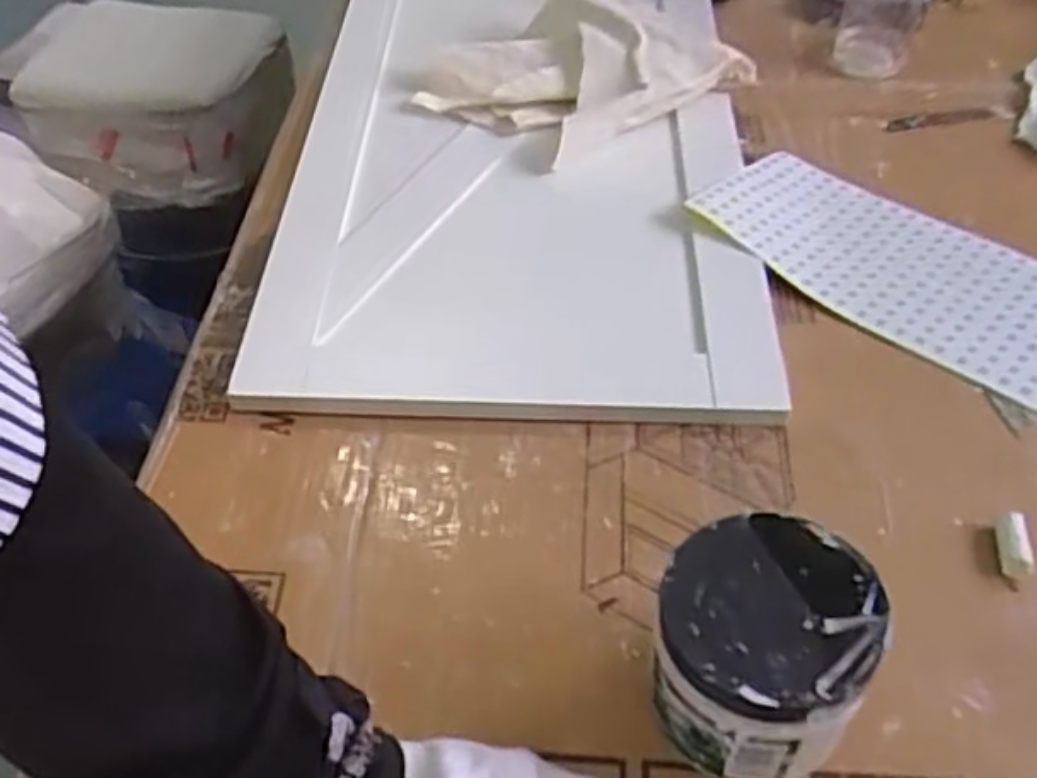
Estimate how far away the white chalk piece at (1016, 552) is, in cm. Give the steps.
Edge pixels: (1006, 512), (1020, 582)
Actual size ≈ 3.2 cm
Size in pixels = √((1020 - 1006)² + (582 - 512)²) = 71 px
Focal length ≈ 960 px
Distance from the camera = focal length · actual size / size in pixels = 960 · 3.2 / 71 = 43.3 cm
